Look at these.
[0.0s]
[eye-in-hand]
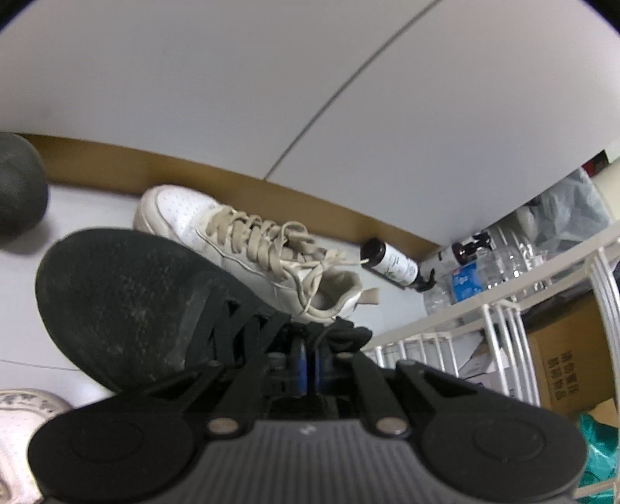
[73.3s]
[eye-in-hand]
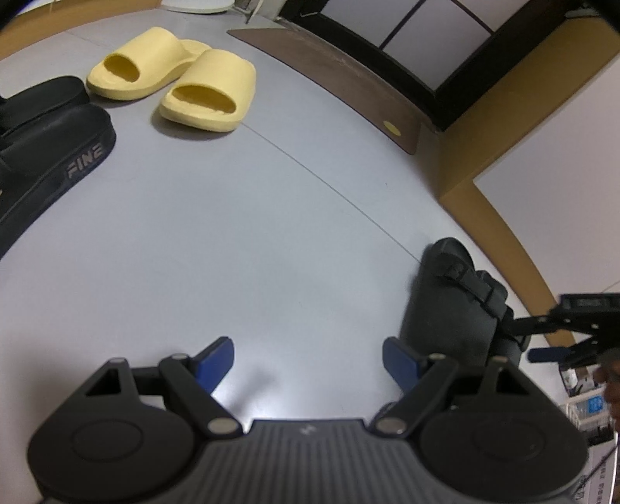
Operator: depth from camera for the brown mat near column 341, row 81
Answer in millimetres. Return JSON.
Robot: {"estimate_mm": 636}
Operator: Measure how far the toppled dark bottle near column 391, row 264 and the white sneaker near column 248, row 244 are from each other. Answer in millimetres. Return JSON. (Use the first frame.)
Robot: {"estimate_mm": 328}
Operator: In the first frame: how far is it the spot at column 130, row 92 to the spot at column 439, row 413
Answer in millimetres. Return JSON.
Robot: {"estimate_mm": 302}
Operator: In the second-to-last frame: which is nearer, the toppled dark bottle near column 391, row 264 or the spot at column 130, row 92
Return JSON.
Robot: {"estimate": "spot at column 130, row 92"}
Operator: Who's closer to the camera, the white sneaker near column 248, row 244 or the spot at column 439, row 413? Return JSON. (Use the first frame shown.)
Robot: {"estimate": "spot at column 439, row 413"}
